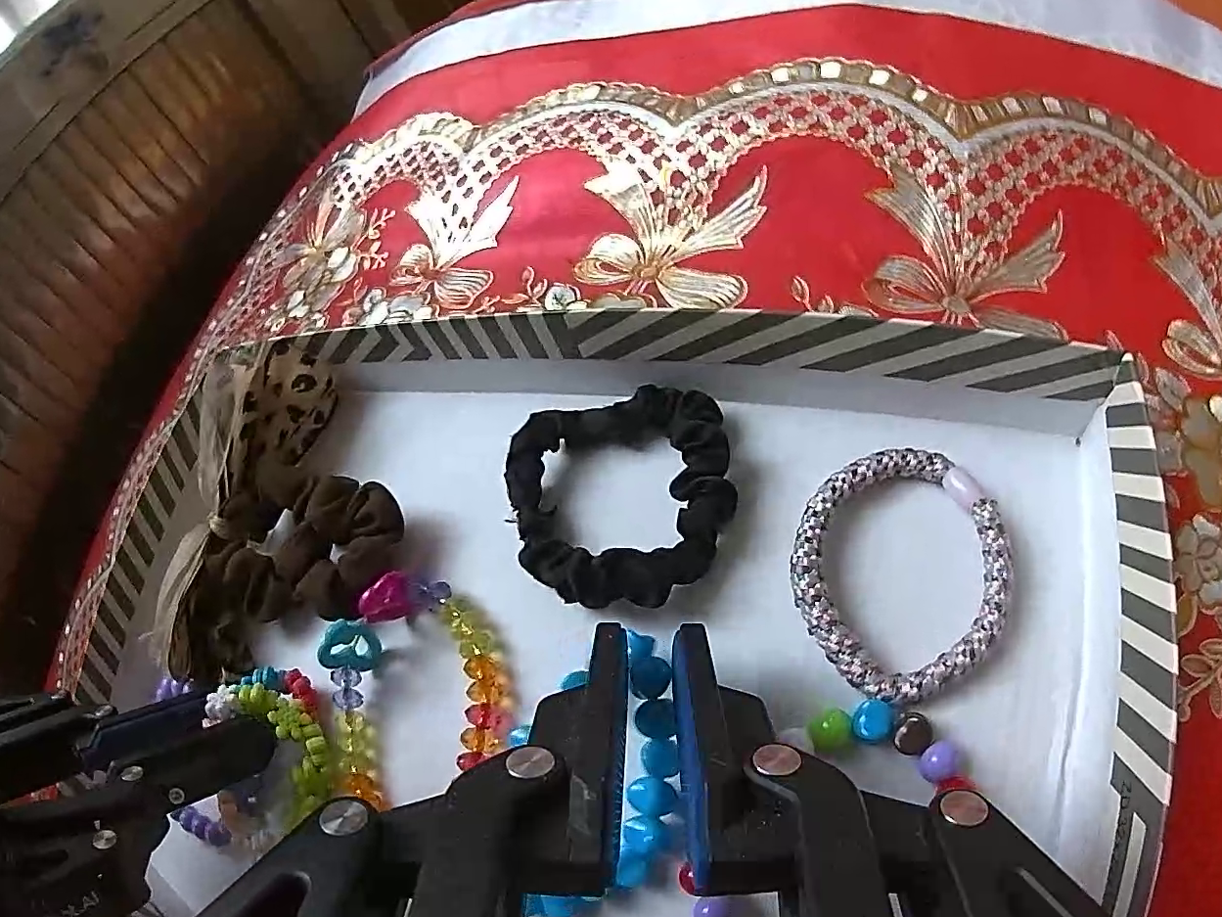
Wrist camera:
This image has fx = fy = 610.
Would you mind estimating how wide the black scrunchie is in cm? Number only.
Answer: 5.7
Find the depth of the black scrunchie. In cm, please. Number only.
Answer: 15.8
